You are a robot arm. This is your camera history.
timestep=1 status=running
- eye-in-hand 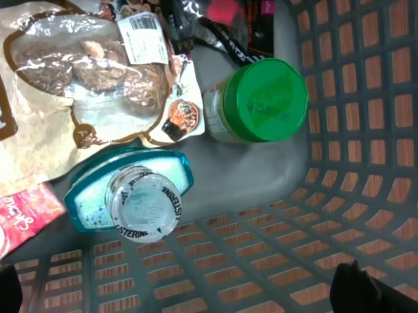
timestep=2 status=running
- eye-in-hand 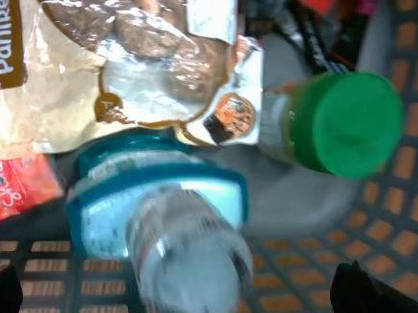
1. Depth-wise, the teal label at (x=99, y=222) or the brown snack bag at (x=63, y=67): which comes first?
the teal label
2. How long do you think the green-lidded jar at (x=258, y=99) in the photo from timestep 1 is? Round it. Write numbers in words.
nine centimetres
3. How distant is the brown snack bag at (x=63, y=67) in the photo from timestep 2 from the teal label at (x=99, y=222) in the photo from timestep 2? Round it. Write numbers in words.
twelve centimetres
